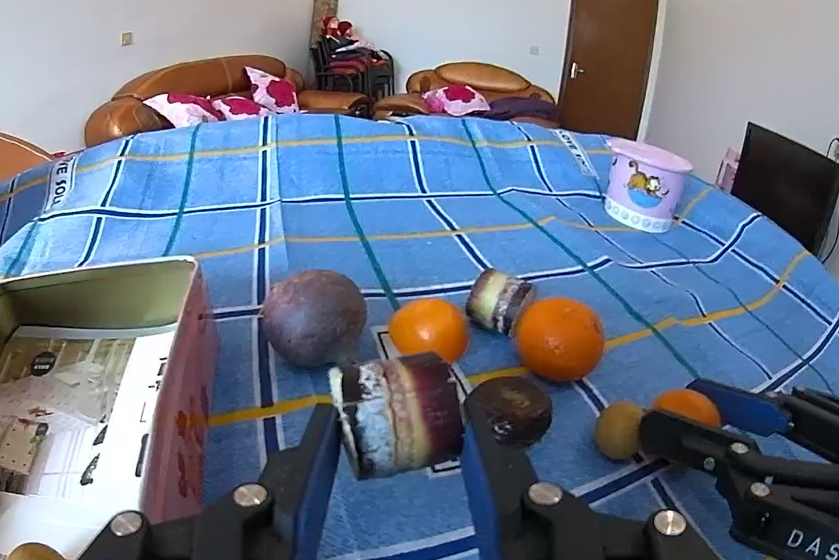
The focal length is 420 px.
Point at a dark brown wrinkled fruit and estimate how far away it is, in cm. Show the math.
Position in the image: (315, 313)
Edges: (264, 327), (365, 308)
Span in the image = √((365 − 264)² + (327 − 308)²) = 103 px
Actual span ≈ 4.7 cm
Depth = focal length × actual span ÷ span in the image = 420 × 4.7 ÷ 103 = 19.2 cm
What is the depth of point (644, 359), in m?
0.218
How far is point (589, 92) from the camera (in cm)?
347.8
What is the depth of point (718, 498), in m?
0.140
